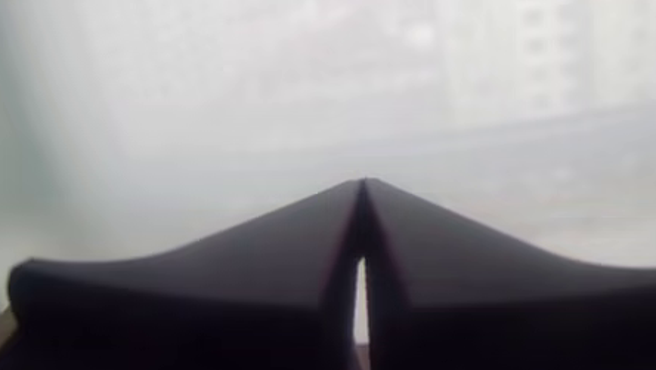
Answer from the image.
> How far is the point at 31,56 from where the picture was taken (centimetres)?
80.6 cm.
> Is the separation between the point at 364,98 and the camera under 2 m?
Yes.
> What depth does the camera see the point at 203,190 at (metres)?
0.856 m.
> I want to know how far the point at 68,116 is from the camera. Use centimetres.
84.9 cm.
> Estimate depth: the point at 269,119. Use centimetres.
75.4 cm.
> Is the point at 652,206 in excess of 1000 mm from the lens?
No.
